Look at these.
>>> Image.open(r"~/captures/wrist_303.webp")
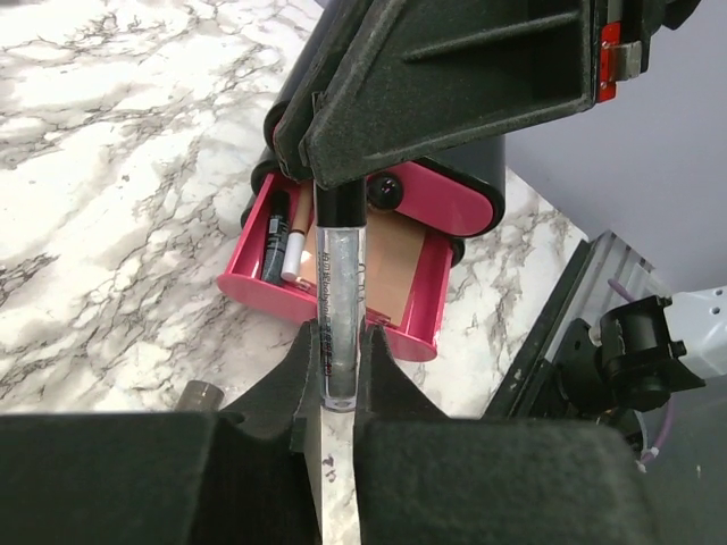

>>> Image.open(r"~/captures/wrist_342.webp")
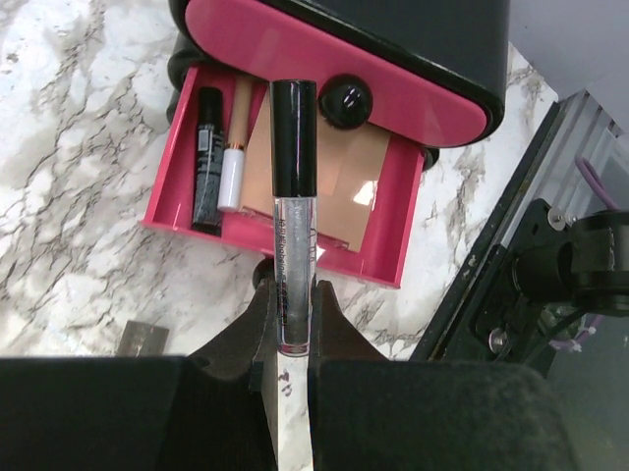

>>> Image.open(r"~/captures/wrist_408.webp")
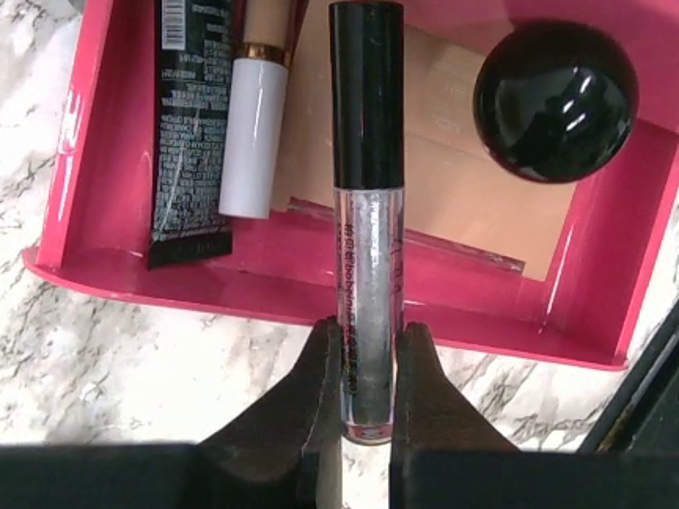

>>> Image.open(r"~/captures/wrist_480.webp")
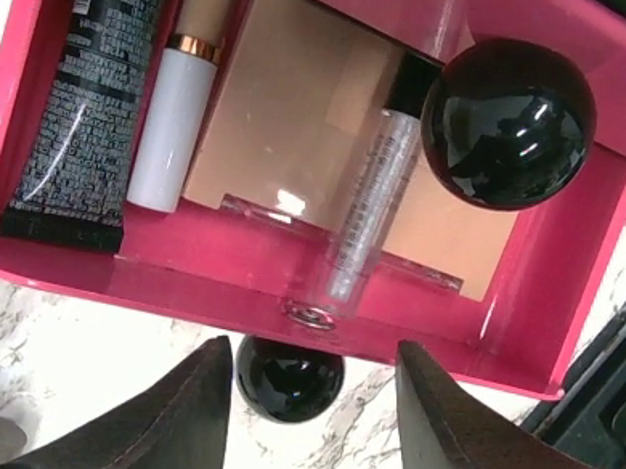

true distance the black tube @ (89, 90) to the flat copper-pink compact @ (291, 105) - 5.0 cm
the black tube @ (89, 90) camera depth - 15.0 cm
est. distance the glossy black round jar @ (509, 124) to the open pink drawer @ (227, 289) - 9.9 cm
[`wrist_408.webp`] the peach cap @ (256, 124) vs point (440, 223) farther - point (440, 223)
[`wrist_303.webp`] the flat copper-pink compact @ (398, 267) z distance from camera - 39.3 cm
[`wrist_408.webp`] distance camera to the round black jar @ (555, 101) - 10.5 cm
